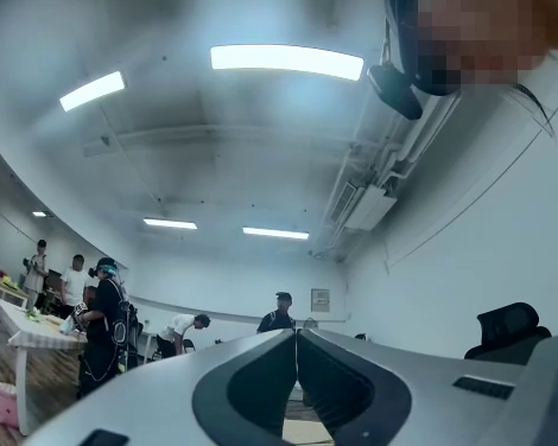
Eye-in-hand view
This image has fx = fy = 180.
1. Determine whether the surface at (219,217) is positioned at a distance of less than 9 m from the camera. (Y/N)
Y
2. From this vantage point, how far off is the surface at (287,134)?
2.45 m
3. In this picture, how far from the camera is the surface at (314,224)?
4.03 m
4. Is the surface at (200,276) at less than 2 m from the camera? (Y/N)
N
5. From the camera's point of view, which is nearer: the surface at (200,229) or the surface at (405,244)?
the surface at (405,244)
